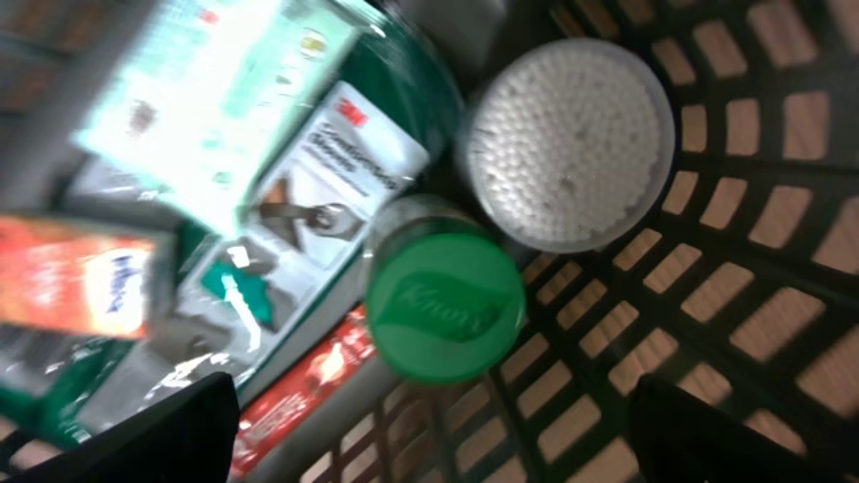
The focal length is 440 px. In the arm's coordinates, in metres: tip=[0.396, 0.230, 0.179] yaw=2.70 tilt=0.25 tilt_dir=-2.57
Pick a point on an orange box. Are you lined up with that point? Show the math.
Orange box: at (81, 274)
Where the gripper would land: (404, 284)
Gap right in the picture ≈ -0.144 m
Gap up in the picture ≈ -0.007 m, ignoring height (the point only appears above the landing spot because of the viewpoint)
Picture right, in the arm's axes = (cos(yaw), sin(yaw)) = (cos(2.70), sin(2.70)) = (-0.904, 0.427)
Picture up, in the arm's axes = (-sin(yaw), cos(yaw)) = (-0.427, -0.904)
Move = gap right × picture right + gap up × picture up = -0.144 × (-0.904, 0.427) + (-0.007) × (-0.427, -0.904) = (0.133, -0.055) m
Goal = tip + move = (0.396, 0.230) + (0.133, -0.055) = (0.529, 0.175) m
Length of the move = √(0.133² + (-0.055)²) = 0.144 m
Lined up (within 0.02 m)? 0.144 ≥ 0.02, so no
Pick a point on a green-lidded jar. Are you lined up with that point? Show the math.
Green-lidded jar: at (444, 307)
Where the gripper would land: (404, 284)
Gap right in the picture ≈ 0.015 m
Gap up in the picture ≈ -0.011 m
Picture right, in the arm's axes = (cos(yaw), sin(yaw)) = (cos(2.70), sin(2.70)) = (-0.904, 0.427)
Picture up, in the arm's axes = (-sin(yaw), cos(yaw)) = (-0.427, -0.904)
Move = gap right × picture right + gap up × picture up = 0.015 × (-0.904, 0.427) + (-0.011) × (-0.427, -0.904) = (-0.009, 0.016) m
Goal = tip + move = (0.396, 0.230) + (-0.009, 0.016) = (0.387, 0.246) m
Length of the move = √((-0.009)² + 0.016²) = 0.018 m
Lined up (within 0.02 m)? 0.018 < 0.02, so yes
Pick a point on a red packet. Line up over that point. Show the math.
Red packet: at (302, 389)
Where the gripper would land: (404, 284)
Gap right in the picture ≈ -0.056 m
Gap up in the picture ≈ -0.093 m
Picture right, in the arm's axes = (cos(yaw), sin(yaw)) = (cos(2.70), sin(2.70)) = (-0.904, 0.427)
Picture up, in the arm's axes = (-sin(yaw), cos(yaw)) = (-0.427, -0.904)
Move = gap right × picture right + gap up × picture up = -0.056 × (-0.904, 0.427) + (-0.093) × (-0.427, -0.904) = (0.090, 0.060) m
Goal = tip + move = (0.396, 0.230) + (0.090, 0.060) = (0.486, 0.290) m
Length of the move = √(0.090² + 0.060²) = 0.108 m
Lined up to begin with (within 0.02 m)? 0.108 ≥ 0.02, so no
